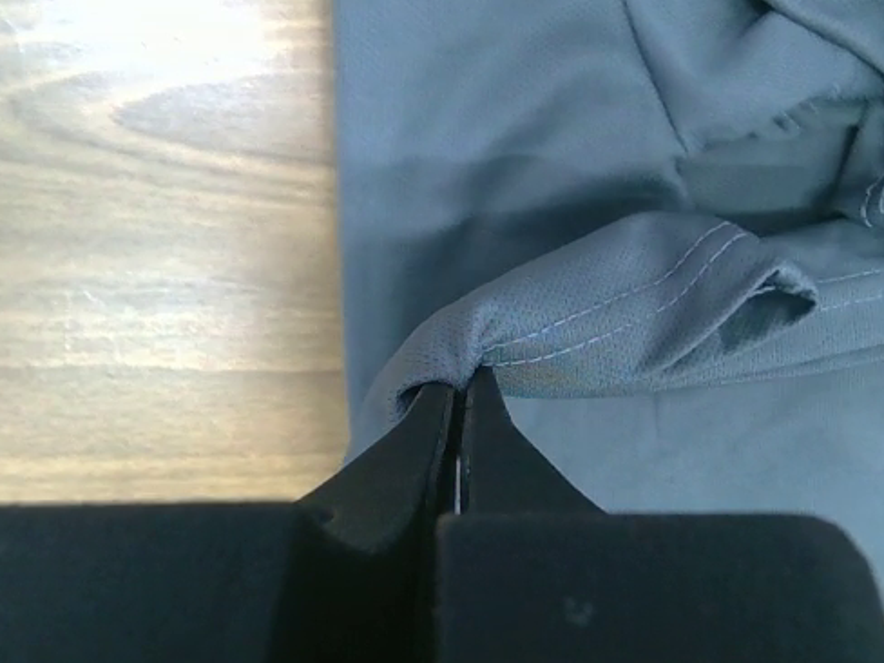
end effector tip to the grey t-shirt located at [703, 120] distance (m):
0.094
